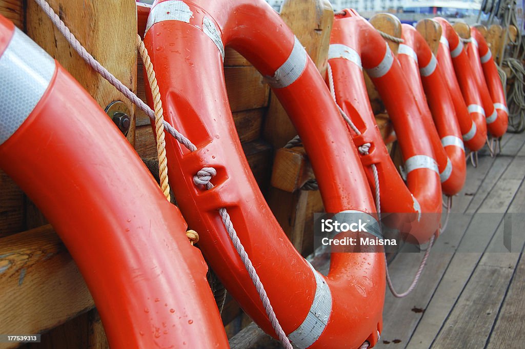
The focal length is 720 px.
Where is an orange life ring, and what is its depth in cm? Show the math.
Position in the image: (402, 116)
Endpoints: (344, 10), (430, 237)
Apparent span = √((430 − 344)² + (237 − 10)²) = 243 px
True span ≈ 70.0 cm
Distance from the camera = focal length × true span ÷ apparent span = 720 × 70.0 ÷ 243 = 207.4 cm
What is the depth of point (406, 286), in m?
2.17
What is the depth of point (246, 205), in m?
1.40
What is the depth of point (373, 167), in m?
1.91
